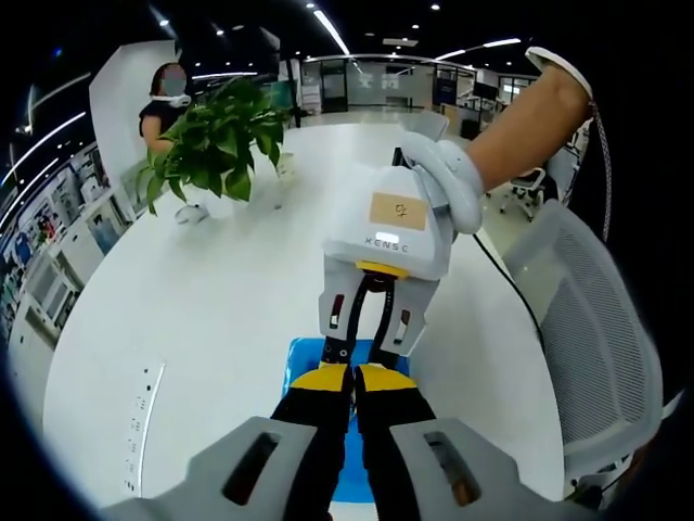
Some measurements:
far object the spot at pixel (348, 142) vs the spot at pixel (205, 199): the spot at pixel (348, 142)
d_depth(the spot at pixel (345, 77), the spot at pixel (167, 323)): 174 in
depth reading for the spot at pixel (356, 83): 189 in
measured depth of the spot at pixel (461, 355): 10 in
